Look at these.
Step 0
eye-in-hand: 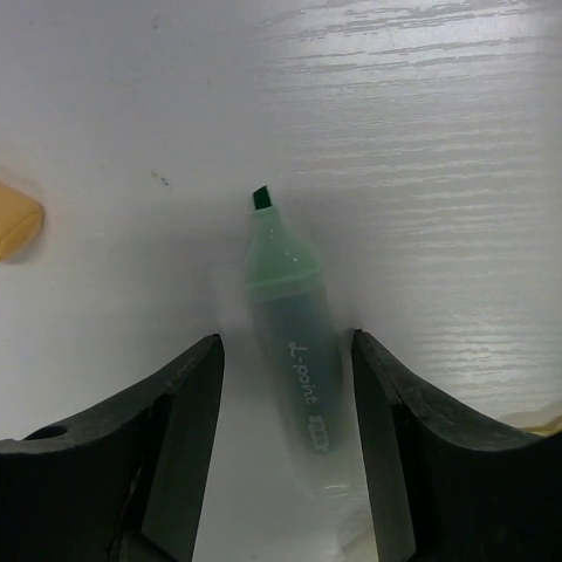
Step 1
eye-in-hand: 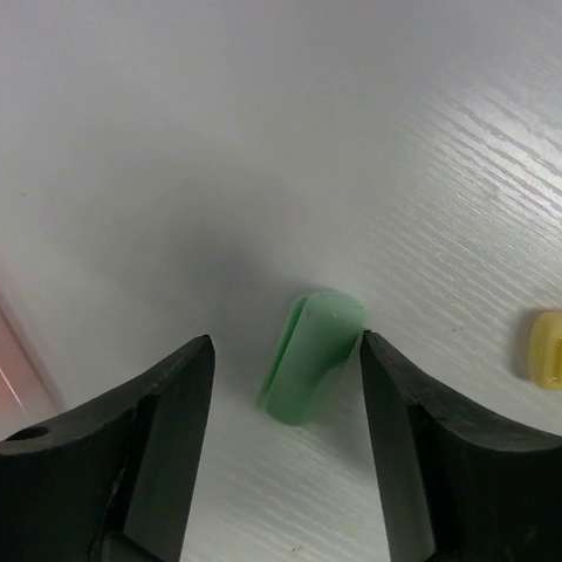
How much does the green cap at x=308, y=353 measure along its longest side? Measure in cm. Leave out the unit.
4.7
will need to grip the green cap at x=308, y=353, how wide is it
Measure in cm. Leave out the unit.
1.9
